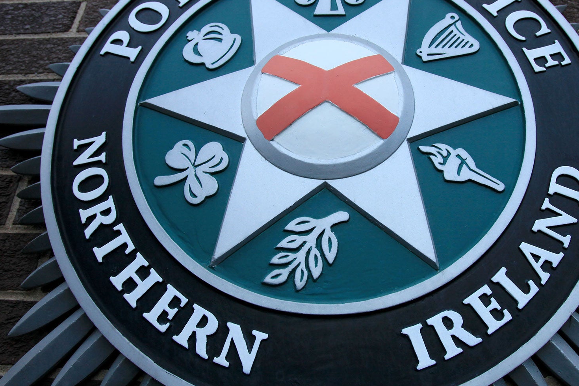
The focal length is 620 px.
Looking at this photo, is the white six-pointed star at column 358, row 189 or the brown brick at column 12, row 18 farther from where the picture was taken? the brown brick
How far does the white six-pointed star at column 358, row 189 extend at its longest? Answer in inches. 20.1 inches
What's the distance to the red saltire cross at column 327, row 91 from the camera position? Answer in inches. 33.5 inches
In this picture, how far from the camera is the teal inner circle at column 355, row 236? Answer in inches. 31.0 inches
